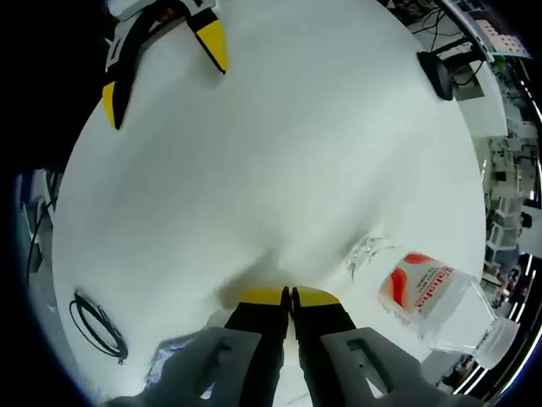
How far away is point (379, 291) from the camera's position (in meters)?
0.113

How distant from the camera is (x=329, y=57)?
147 millimetres

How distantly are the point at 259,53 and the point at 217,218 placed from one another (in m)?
0.168

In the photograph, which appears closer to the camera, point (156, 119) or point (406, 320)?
point (406, 320)

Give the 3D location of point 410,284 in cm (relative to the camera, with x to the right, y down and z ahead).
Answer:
(8.2, 5.2, 9.3)

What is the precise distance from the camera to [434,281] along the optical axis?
0.079m

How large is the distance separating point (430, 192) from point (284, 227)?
225 mm

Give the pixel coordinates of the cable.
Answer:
[99, 326]

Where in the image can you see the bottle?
[440, 298]

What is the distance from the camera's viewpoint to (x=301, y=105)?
0.492 ft

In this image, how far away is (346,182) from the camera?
0.171m

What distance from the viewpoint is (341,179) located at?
169mm

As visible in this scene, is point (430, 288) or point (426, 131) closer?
point (430, 288)

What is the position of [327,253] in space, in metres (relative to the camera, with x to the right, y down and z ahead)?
(0.040, 0.048, 0.178)

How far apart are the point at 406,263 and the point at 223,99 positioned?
0.203m

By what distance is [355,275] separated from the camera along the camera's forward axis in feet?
0.626

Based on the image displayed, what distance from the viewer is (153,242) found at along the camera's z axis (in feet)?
0.445

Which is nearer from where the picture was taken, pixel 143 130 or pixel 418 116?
pixel 143 130

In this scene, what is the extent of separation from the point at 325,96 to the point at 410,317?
20.1cm
